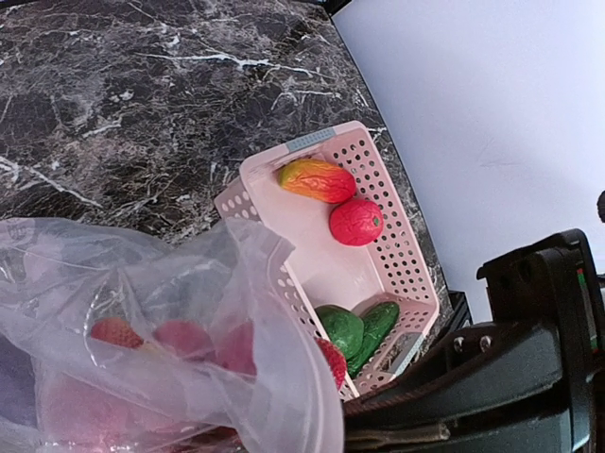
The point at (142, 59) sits thirty-one centimetres from the camera.
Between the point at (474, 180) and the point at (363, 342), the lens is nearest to the point at (363, 342).
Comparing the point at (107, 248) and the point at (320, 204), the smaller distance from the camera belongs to the point at (107, 248).
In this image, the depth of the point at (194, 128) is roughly thirty-four centimetres.
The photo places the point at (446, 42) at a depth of fifty centimetres.
